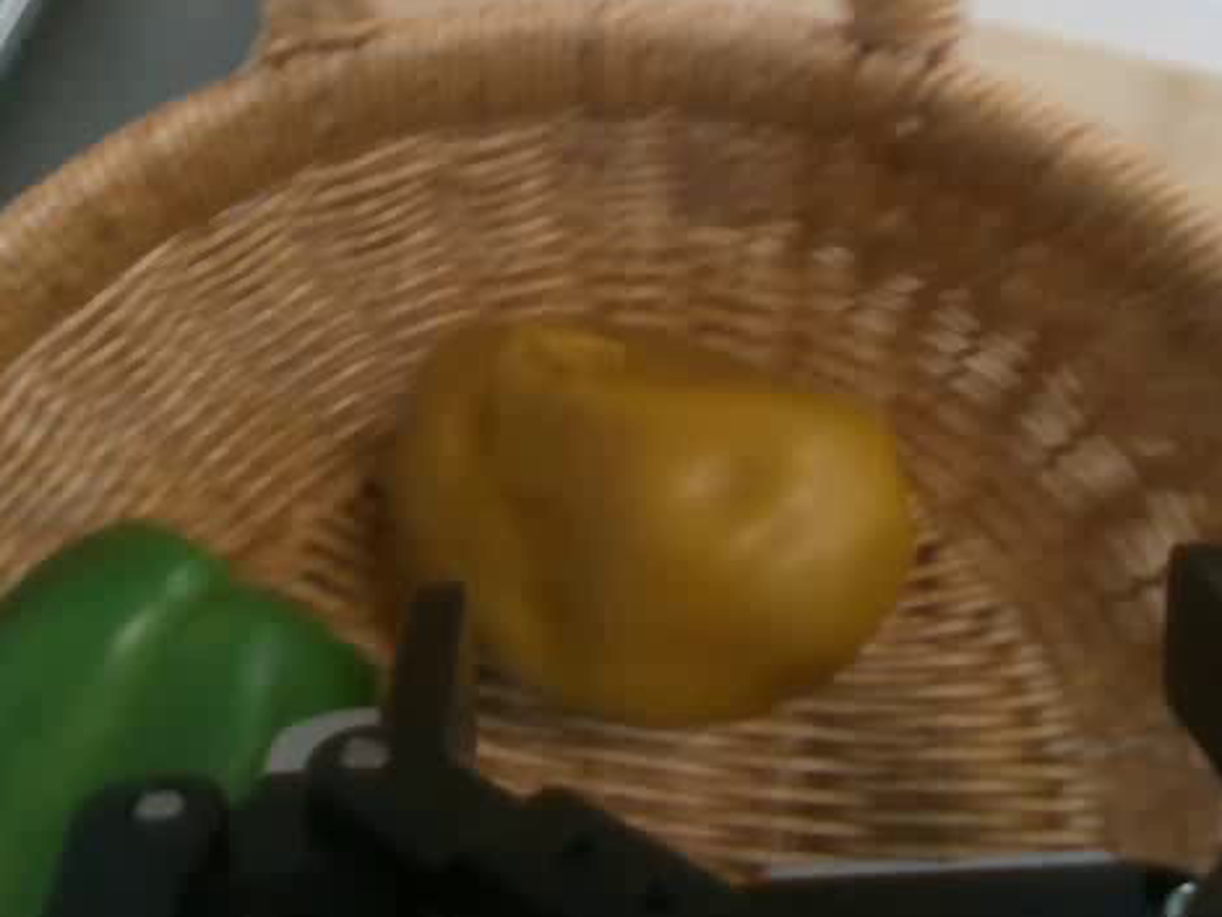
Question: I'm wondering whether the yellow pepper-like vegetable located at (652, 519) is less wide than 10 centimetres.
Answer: Yes

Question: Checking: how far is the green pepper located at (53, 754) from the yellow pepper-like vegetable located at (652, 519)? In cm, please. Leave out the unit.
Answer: 9.0

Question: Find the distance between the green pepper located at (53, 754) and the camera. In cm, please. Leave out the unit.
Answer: 21.6

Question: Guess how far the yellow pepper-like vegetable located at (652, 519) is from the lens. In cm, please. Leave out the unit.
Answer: 23.5

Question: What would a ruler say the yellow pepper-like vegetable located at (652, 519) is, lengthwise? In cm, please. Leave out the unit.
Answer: 8.9

